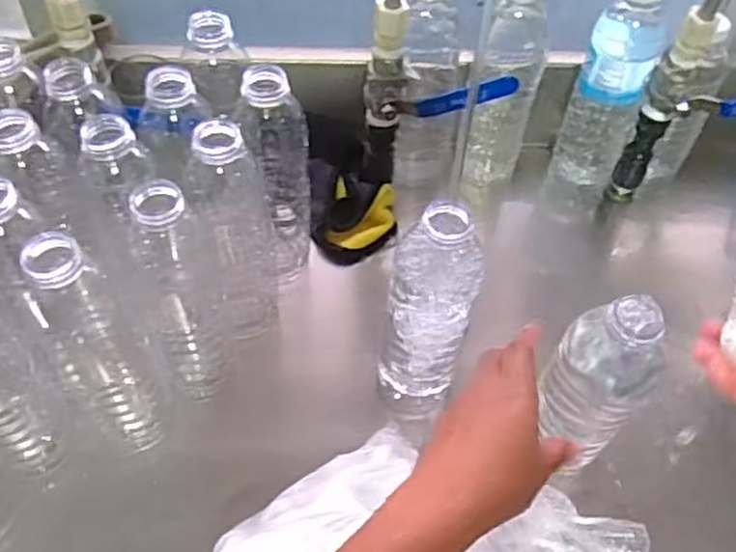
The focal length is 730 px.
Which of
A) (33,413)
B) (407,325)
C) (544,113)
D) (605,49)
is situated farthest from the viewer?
(544,113)

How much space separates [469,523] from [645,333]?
14.0cm

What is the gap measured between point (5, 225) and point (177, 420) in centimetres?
19.9

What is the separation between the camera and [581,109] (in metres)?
0.694

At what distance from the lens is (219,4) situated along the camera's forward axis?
767 mm

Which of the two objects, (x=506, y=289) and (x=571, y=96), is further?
(x=506, y=289)

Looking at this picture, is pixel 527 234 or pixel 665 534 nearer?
pixel 665 534

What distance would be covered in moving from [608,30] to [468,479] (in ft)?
1.465

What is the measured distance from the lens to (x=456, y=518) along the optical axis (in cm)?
36.2

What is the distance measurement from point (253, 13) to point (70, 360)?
0.421 meters

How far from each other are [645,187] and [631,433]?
0.970 feet

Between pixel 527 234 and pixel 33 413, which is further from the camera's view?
pixel 527 234

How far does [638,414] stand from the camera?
0.582 m

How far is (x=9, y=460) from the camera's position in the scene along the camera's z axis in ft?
1.779

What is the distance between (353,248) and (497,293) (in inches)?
9.17

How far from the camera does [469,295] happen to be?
1.591 ft

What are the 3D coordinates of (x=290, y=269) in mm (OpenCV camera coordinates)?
(-70, -6, 654)

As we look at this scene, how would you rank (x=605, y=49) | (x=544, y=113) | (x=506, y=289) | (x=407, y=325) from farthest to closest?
(x=506, y=289) → (x=544, y=113) → (x=605, y=49) → (x=407, y=325)

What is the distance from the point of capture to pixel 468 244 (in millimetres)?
455

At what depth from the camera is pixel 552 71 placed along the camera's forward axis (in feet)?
2.324

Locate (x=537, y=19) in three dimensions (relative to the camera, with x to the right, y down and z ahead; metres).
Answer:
(0.144, -0.217, 0.620)

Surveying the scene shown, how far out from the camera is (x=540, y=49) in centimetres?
63.5

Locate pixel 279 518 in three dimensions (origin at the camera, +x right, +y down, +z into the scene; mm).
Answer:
(-56, 155, 466)
